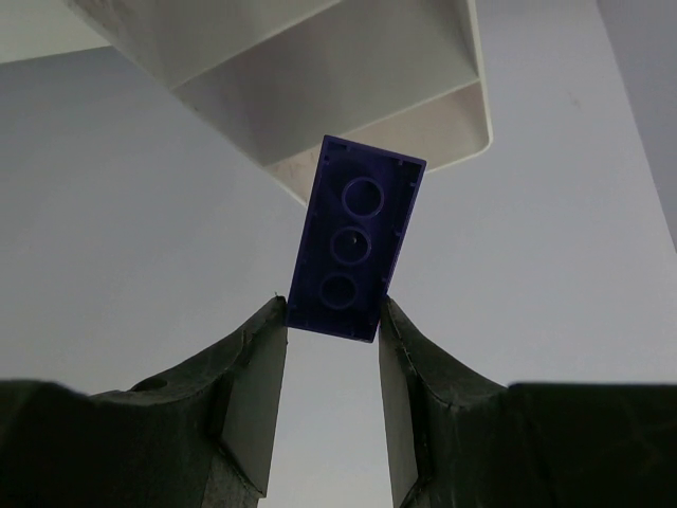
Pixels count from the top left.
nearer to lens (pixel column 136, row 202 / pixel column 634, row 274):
pixel column 136, row 202
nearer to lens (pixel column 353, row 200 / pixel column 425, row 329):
pixel column 353, row 200
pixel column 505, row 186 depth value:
0.365 metres
